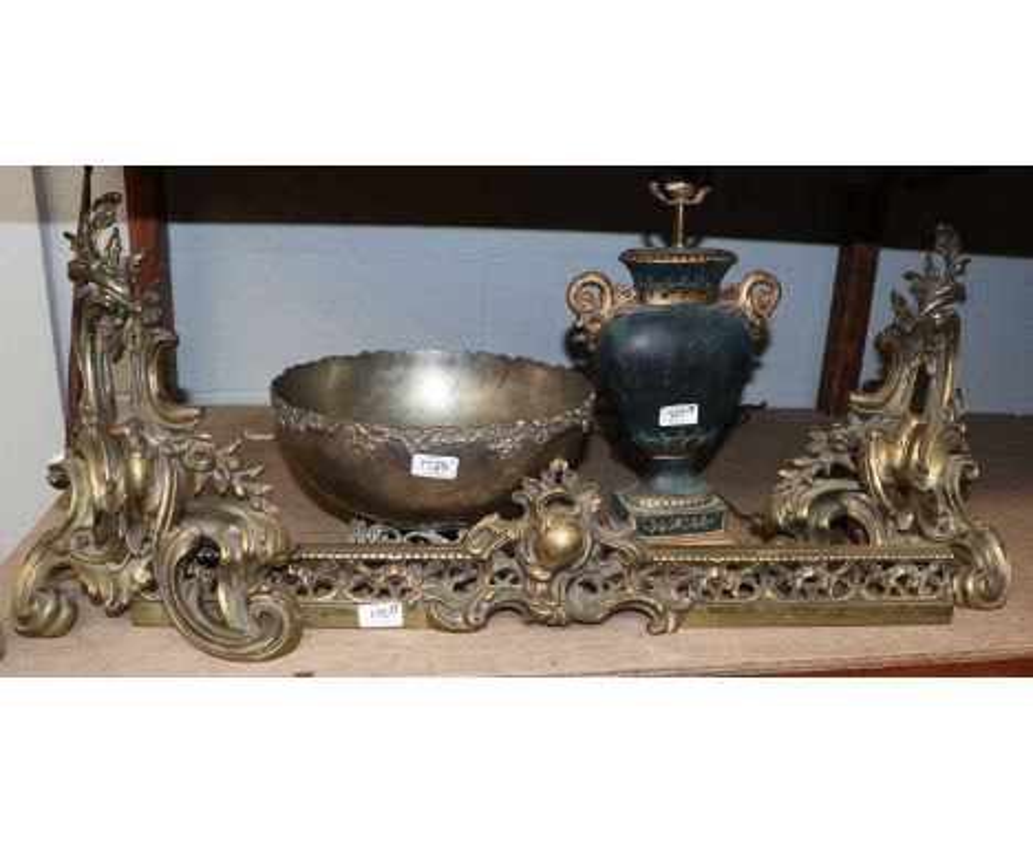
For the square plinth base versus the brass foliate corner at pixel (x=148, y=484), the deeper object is the square plinth base.
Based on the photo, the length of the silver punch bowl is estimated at 1.1 feet.
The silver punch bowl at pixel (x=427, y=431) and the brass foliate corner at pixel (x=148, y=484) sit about 1.0 feet from each other.
